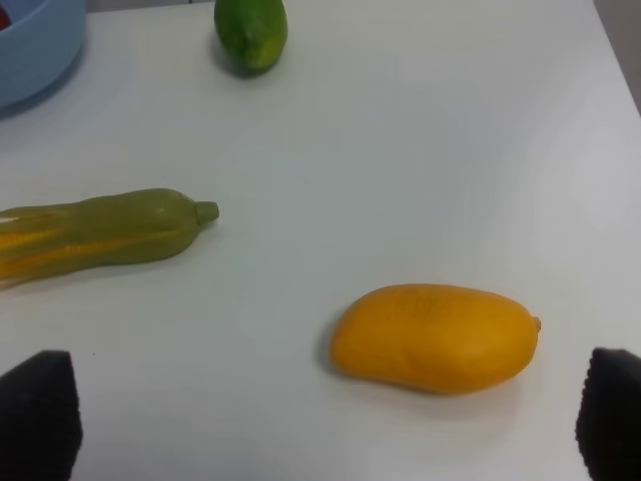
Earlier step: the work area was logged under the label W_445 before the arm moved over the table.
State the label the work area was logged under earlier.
The work area was logged under the label W_445.
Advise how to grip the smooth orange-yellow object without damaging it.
Gently, around its middle
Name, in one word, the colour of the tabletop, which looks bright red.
White
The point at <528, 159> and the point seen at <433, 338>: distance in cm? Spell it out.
twenty-one centimetres
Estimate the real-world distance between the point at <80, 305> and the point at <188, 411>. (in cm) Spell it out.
twelve centimetres
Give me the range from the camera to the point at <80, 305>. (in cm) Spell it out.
forty-four centimetres
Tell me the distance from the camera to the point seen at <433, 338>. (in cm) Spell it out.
thirty-four centimetres
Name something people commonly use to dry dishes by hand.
A tea towel
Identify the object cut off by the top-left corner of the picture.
It is a rounded light blue container, such as a bowl.
